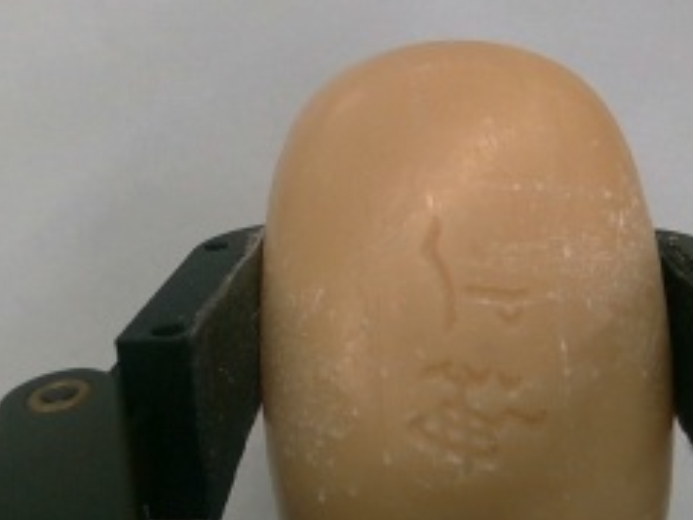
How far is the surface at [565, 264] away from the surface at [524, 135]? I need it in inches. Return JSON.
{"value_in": 0.7}
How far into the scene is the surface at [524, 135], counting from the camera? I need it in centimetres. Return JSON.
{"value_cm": 8.5}
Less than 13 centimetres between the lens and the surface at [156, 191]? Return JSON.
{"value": false}
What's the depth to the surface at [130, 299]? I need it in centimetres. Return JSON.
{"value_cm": 17.1}
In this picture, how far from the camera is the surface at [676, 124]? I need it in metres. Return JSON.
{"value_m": 0.175}
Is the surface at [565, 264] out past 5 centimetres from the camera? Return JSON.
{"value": true}
